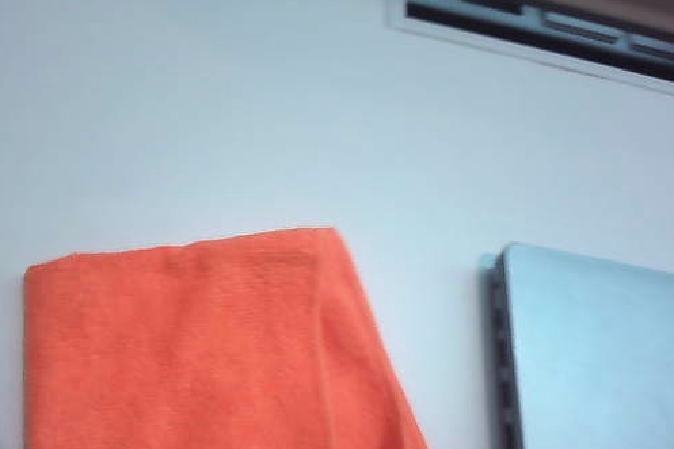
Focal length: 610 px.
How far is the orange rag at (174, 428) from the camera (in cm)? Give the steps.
Actual span: about 16.2 cm
Edge pixels: (27, 445), (406, 402)
Apparent span = sqrt((406 - 27)^2 + (445 - 402)^2) = 381 px
Depth = focal length * actual span / apparent span = 610 * 16.2 / 381 = 25.9 cm
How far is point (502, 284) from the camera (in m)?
0.325
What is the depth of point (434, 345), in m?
0.319
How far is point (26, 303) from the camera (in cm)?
27.5
